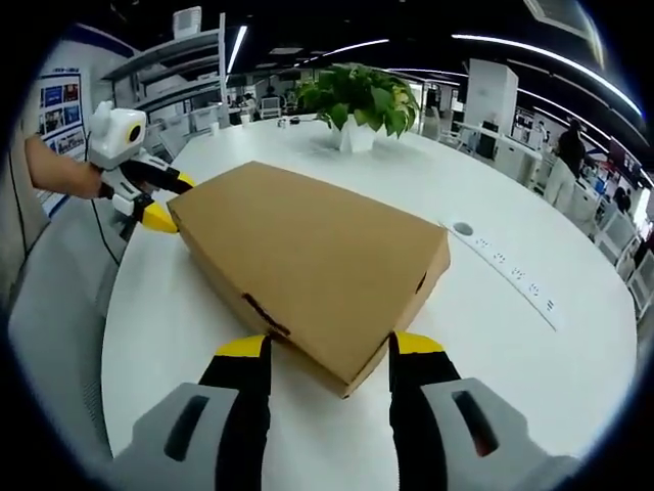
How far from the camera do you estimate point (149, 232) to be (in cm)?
32.9

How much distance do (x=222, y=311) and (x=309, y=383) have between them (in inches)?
4.88

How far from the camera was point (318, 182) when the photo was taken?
23.4cm

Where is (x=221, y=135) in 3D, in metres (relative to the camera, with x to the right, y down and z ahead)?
(-0.660, -0.655, 1.098)

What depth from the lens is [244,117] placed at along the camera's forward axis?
126.0cm

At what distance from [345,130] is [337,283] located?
587 mm

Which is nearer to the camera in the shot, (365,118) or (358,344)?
(358,344)

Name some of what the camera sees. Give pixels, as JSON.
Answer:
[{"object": "white power strip", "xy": [517, 270]}]

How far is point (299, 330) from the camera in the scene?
10.5 centimetres

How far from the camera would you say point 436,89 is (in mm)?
4255

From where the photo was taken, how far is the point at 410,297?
118 millimetres

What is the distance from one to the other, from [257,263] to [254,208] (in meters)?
0.077

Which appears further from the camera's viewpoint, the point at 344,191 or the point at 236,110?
the point at 236,110

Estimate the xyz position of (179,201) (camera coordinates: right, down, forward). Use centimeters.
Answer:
(-18.7, -5.1, 22.1)

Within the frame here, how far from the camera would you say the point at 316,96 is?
1.719 feet

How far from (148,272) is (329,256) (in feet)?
0.998

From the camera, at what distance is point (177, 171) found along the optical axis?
246mm

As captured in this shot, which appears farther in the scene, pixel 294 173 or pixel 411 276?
pixel 294 173
